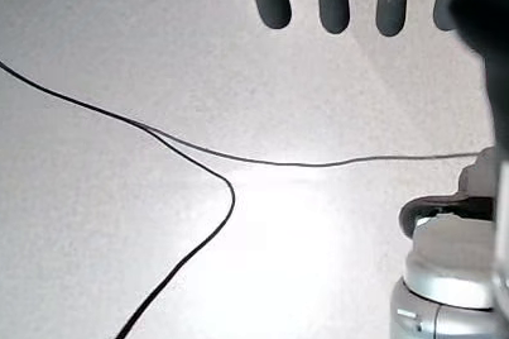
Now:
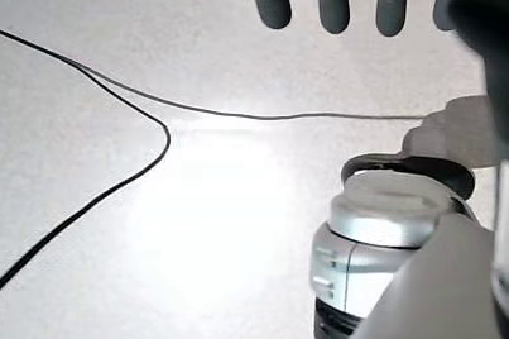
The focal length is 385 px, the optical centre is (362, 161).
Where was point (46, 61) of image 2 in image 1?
[119, 126]
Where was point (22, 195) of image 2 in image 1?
[99, 254]
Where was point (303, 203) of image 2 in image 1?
[363, 248]
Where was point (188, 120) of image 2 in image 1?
[249, 173]
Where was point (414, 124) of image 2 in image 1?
[468, 162]
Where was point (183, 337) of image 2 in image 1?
out of view
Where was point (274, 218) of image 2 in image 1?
[335, 265]
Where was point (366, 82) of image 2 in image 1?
[418, 124]
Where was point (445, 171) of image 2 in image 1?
hidden
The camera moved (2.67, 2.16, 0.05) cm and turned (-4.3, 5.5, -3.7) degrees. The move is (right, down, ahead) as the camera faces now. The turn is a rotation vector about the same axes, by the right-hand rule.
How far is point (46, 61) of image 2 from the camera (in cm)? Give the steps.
In image 1: (119, 126)
Lens distortion: too large to triangulate
Depth: about 58.2 cm
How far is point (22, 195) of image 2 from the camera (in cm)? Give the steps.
In image 1: (99, 254)
Lens distortion: too large to triangulate
Depth: about 56.8 cm
